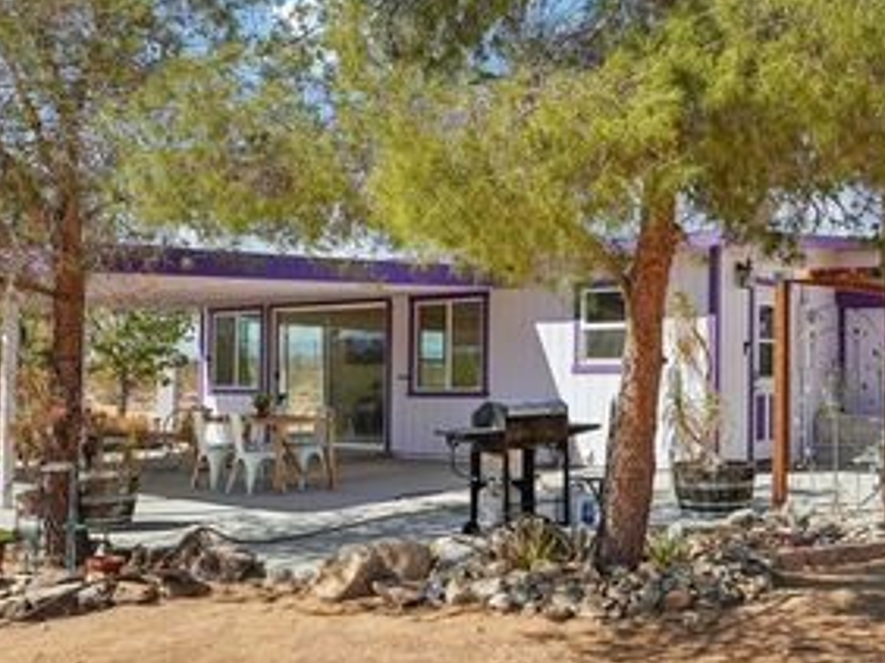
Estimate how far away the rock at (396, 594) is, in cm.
762.5
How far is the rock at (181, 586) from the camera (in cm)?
810.5
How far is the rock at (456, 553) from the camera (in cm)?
836.7
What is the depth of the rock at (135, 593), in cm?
786.9
